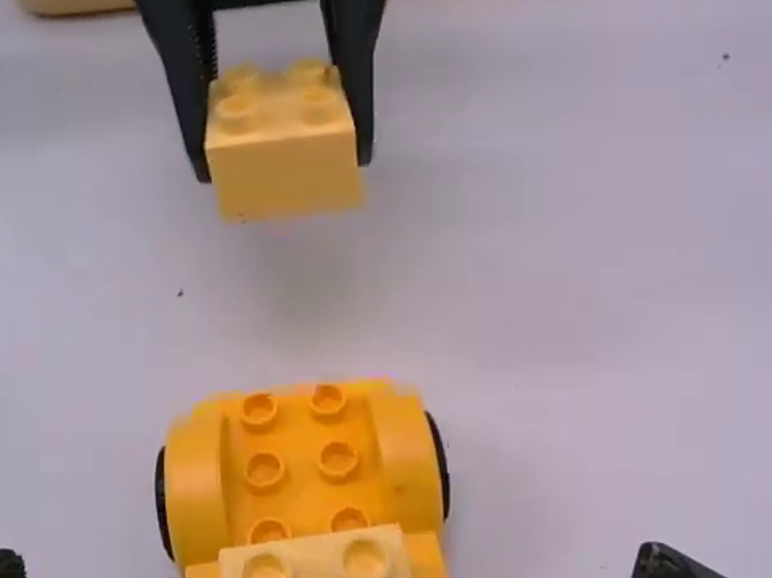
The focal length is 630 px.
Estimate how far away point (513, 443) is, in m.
0.162
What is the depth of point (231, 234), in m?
0.225
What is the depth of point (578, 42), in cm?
32.0
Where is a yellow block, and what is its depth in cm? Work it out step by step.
Location: (300, 460)
Opposite edges: (166, 487), (434, 448)
Size in the image = sqrt((434 - 166)**2 + (487 - 448)**2) = 271 px
Physical size ~ 5.4 cm
Distance = focal length * physical size / size in the image = 630 * 5.4 / 271 = 12.6 cm
